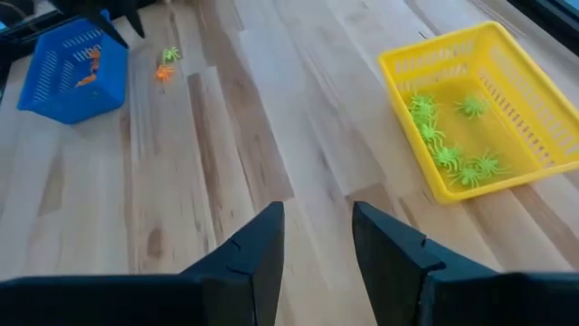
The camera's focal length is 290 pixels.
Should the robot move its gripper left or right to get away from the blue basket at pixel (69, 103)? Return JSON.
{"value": "right"}

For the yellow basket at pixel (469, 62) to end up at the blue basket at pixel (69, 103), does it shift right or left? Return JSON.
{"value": "left"}

